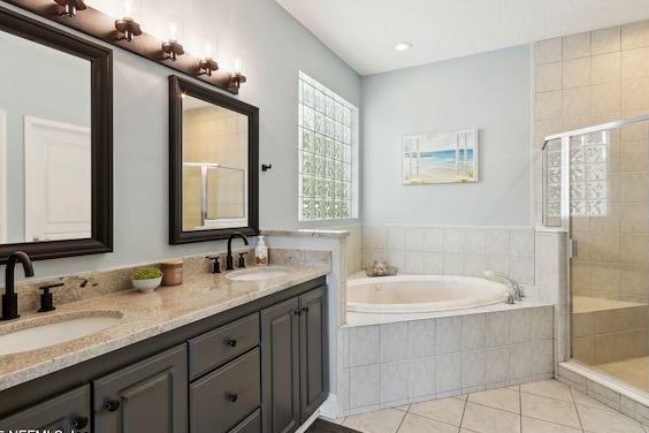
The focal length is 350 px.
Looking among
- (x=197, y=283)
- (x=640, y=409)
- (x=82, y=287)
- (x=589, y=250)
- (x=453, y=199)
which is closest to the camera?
(x=82, y=287)

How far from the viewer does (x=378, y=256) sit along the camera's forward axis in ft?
12.5

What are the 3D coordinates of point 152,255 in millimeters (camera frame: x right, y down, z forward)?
(-828, 185, 1715)

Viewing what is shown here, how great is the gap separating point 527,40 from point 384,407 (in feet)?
10.7

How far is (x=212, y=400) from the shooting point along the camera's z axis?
1310 millimetres

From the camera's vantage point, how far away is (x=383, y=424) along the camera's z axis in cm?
208

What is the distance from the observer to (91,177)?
1.43 m

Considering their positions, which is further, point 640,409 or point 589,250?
point 589,250

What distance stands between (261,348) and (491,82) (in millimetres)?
3174

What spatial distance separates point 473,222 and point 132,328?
10.2ft

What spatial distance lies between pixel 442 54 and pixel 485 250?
193 centimetres

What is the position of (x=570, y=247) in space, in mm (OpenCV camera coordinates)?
(1876, 232, 2659)

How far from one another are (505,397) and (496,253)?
1.32m

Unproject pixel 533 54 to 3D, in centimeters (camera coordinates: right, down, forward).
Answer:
(190, -147, 315)

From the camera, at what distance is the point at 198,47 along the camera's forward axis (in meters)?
1.95

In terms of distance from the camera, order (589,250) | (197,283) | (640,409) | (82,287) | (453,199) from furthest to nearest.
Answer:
(453,199) → (589,250) → (640,409) → (197,283) → (82,287)

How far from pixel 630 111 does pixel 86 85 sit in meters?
3.75

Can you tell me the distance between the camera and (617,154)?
237 cm

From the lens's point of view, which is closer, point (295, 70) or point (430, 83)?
point (295, 70)

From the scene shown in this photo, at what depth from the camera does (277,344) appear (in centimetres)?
169

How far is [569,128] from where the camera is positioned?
9.98 feet

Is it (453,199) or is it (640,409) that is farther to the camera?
(453,199)

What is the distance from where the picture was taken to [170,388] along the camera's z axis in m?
1.15
